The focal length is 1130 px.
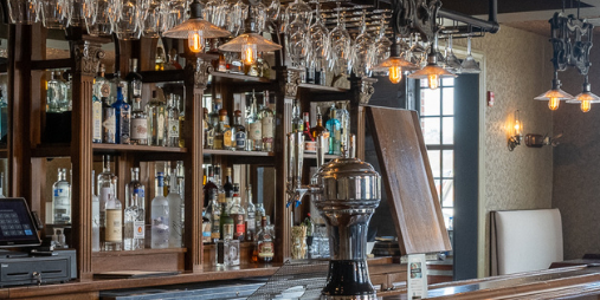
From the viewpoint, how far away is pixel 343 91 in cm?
753

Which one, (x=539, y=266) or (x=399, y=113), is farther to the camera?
(x=539, y=266)

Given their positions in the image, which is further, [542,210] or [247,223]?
[542,210]

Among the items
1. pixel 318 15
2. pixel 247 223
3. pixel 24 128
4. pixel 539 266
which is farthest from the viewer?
pixel 539 266

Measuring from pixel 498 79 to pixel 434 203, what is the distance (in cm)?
283

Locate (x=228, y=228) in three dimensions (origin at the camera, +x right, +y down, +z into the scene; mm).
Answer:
(-425, 470, 6727)

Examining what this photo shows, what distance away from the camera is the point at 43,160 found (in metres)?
5.85

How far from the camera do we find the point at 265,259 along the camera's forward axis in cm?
687

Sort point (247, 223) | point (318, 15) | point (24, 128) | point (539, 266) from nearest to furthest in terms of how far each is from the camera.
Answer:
point (318, 15)
point (24, 128)
point (247, 223)
point (539, 266)

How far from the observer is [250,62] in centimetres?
445

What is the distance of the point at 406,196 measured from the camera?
6.86 metres

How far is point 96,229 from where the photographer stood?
5.96 metres

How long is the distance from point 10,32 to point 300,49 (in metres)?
1.73

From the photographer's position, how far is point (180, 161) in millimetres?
6462

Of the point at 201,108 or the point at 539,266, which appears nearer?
the point at 201,108

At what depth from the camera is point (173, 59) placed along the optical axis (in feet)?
21.5

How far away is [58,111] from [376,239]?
3100mm

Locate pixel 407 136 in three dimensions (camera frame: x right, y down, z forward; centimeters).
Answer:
(67, -8, 716)

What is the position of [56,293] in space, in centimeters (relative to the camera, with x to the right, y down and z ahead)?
(-111, 65, 506)

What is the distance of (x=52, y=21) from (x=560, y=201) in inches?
305

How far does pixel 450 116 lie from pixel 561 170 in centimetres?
166

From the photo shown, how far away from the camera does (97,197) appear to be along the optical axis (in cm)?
601

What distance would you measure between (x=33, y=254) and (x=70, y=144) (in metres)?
0.69
